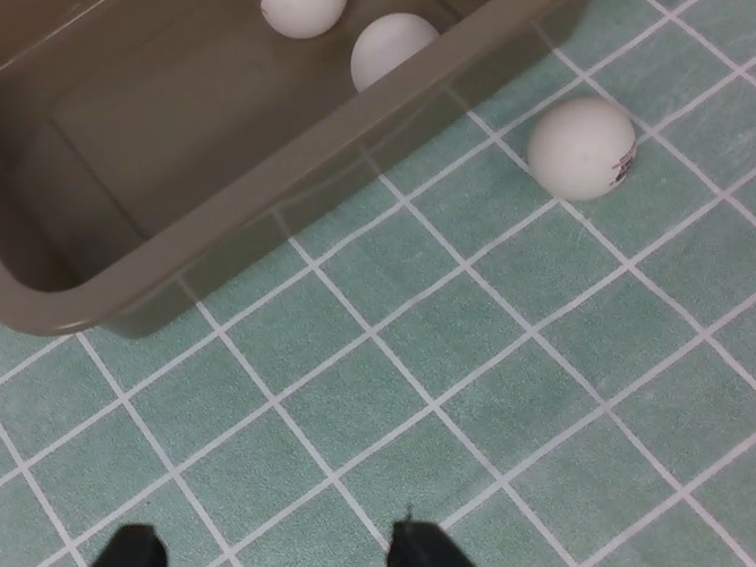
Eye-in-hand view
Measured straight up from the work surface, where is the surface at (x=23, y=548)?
Its height is 0.0 cm.

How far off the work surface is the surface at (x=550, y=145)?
Its height is 3.2 cm.

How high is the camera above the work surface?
It's 37.5 cm up.

